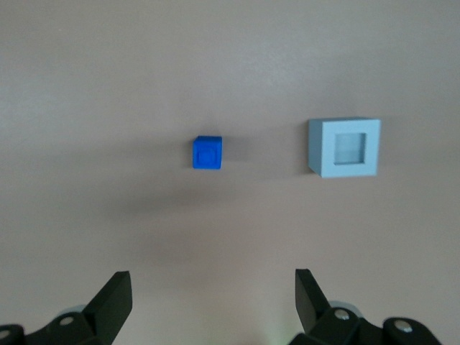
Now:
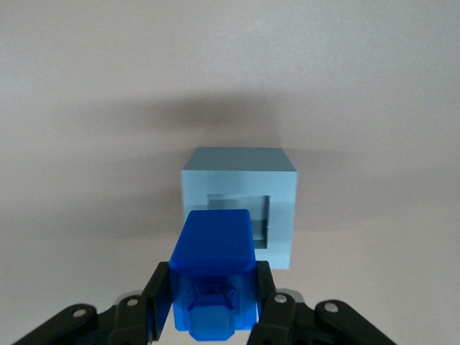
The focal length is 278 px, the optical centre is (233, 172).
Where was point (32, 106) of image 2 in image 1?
[219, 101]
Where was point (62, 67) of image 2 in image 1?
[238, 78]
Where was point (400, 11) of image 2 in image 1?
[421, 40]
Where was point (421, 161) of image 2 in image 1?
[438, 121]
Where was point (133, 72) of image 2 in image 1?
[278, 79]
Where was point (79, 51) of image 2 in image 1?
[249, 69]
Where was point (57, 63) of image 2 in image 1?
[236, 76]
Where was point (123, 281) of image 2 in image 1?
[261, 210]
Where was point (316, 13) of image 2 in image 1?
[377, 43]
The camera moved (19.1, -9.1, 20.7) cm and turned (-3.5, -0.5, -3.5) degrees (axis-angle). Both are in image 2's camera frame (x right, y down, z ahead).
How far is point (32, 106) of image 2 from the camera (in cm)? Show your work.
Match in image 1: (219, 101)
Lens distortion: small
Without the rotation = (219, 101) rotated by (3.5, 0.5, 3.5) degrees = (226, 82)
Disparity in x = 226 - 32 = 194 px
Pixels from centre = 226 - 233 = -7 px
Depth = (focal length * move right - pixels from centre * move ahead) / disparity = (278 * 19.1 - (-7) * 20.7) / 194 = (5309.8 - (-144.9)) / 194 = 5454.7 / 194 = 28.1 cm
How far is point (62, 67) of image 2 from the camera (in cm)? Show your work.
Match in image 1: (238, 78)
Lens distortion: small
Without the rotation = (238, 78) rotated by (3.5, 0.5, 3.5) degrees = (247, 59)
Disparity in x = 247 - 62 = 185 px
Pixels from centre = 247 - 233 = 14 px
Depth = (focal length * move right - pixels from centre * move ahead) / disparity = (278 * 19.1 - 14 * 20.7) / 185 = (5309.8 - 289.8) / 185 = 5020 / 185 = 27.1 cm
